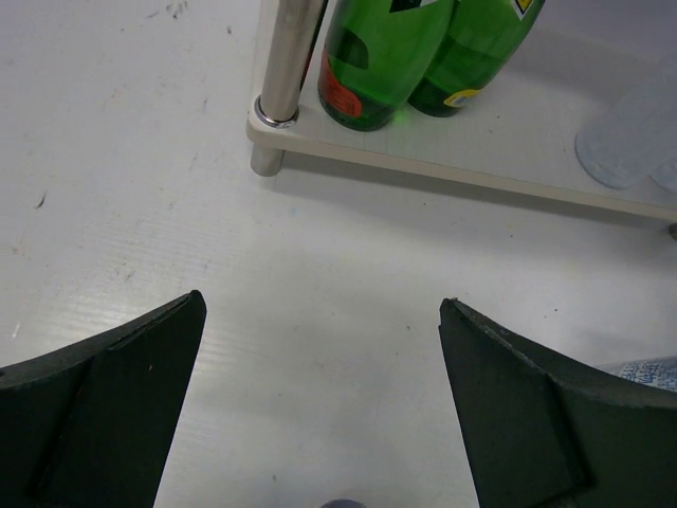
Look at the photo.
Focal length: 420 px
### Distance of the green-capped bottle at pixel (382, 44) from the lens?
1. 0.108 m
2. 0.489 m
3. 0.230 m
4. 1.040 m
3. 0.230 m

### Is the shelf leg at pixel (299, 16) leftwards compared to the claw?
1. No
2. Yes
2. Yes

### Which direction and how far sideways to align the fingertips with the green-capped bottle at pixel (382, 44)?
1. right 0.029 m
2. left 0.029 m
1. right 0.029 m

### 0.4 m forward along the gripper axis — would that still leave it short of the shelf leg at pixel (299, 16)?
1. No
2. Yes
1. No

